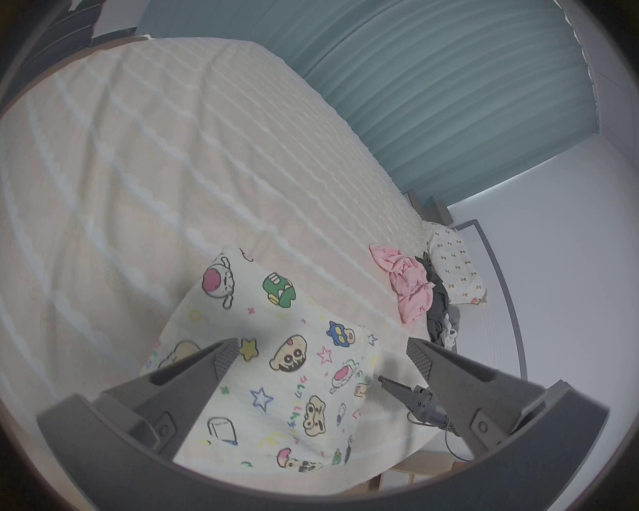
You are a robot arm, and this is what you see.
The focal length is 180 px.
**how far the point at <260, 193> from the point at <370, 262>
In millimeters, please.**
About 329 mm

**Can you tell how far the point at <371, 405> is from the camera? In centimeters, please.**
About 27.9 cm

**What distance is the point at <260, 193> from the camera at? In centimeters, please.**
About 28.4 cm

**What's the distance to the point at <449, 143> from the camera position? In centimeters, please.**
About 104.6 cm

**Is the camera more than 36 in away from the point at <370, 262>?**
No

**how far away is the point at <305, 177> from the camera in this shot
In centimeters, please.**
About 39.9 cm

